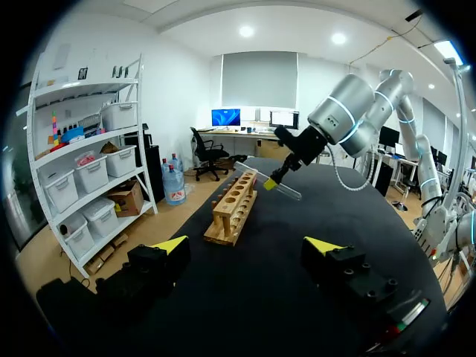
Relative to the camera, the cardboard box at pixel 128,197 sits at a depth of 1164 millimetres.
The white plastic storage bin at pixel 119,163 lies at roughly 1028 millimetres from the camera.
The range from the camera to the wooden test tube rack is 282 millimetres.
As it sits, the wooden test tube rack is 85 millimetres tall.
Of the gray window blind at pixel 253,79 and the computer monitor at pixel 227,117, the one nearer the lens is the gray window blind.
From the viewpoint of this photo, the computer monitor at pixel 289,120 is 2532 millimetres away.
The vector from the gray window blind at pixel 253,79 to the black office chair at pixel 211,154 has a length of 1613 millimetres.
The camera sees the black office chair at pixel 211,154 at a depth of 2312 millimetres.
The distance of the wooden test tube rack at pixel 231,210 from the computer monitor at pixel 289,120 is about 2646 millimetres.
